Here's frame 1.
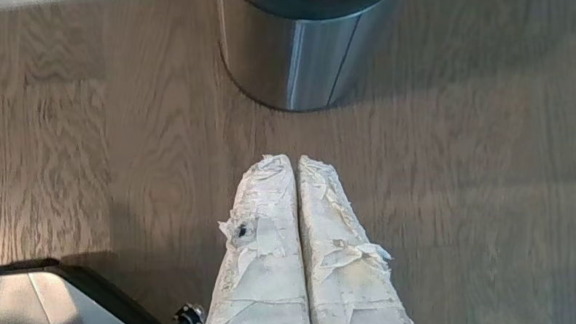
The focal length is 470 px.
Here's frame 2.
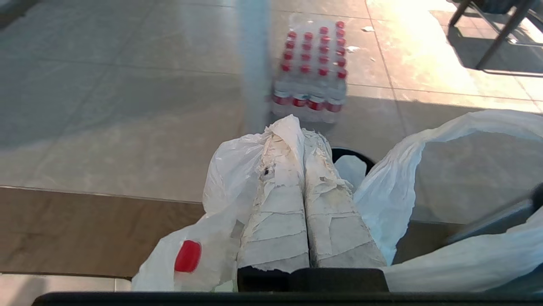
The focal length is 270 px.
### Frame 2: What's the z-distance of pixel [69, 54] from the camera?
123.1cm

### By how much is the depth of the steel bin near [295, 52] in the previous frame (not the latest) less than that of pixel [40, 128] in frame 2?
45.9cm

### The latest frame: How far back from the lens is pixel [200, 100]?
108.9cm

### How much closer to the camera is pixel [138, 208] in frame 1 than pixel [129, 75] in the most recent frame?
43.6cm

